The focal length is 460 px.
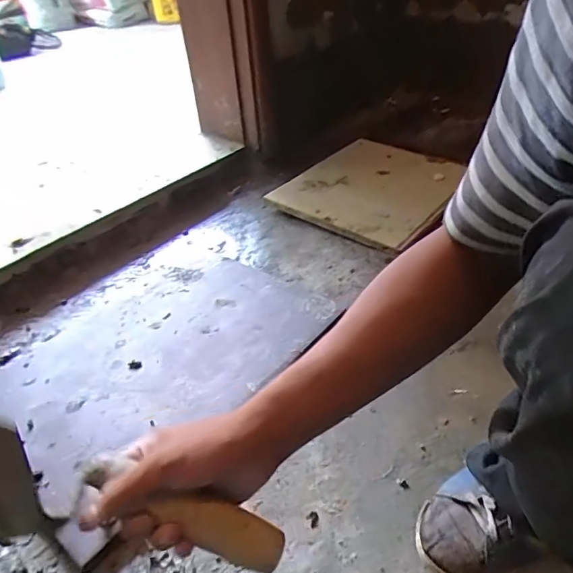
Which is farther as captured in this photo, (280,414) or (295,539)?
(295,539)

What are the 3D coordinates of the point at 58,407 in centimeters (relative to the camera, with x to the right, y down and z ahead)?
(-32.5, 17.3, 65.0)

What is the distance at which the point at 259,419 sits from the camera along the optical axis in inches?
13.07

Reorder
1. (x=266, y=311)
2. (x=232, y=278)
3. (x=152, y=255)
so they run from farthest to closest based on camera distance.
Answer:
(x=152, y=255) > (x=232, y=278) > (x=266, y=311)

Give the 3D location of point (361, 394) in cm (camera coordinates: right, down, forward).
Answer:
(5.9, 8.4, 35.7)

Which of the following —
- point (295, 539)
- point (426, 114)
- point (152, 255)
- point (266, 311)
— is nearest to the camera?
point (295, 539)

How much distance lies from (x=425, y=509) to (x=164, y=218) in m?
0.836

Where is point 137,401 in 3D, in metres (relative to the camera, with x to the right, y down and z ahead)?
(-0.208, 0.161, 0.638)

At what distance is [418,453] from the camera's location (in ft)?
1.892

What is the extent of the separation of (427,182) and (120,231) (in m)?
0.720

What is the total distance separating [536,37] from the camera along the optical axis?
225 millimetres

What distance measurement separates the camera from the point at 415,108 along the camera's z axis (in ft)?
5.072

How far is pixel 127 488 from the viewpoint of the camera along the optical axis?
29.9 centimetres

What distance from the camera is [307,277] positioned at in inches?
34.29

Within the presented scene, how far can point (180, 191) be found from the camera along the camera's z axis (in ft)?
3.683

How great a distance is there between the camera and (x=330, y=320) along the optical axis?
0.742 metres

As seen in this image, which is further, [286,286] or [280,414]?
[286,286]

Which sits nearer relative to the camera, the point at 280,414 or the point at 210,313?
the point at 280,414

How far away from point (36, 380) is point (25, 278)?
0.271 m

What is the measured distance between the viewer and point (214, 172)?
3.854 feet

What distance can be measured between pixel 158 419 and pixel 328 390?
0.349 m

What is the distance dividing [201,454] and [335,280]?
57.7 centimetres

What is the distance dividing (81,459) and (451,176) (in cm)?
95.9
